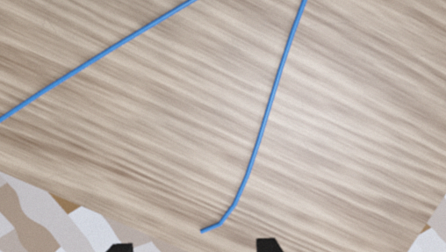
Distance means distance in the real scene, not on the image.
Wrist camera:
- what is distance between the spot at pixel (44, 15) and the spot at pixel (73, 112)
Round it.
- Roughly 7 centimeters
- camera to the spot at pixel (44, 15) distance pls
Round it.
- Roughly 34 centimeters
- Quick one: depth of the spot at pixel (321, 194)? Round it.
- Roughly 37 centimeters
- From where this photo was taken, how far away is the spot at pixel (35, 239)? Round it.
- Roughly 39 centimeters
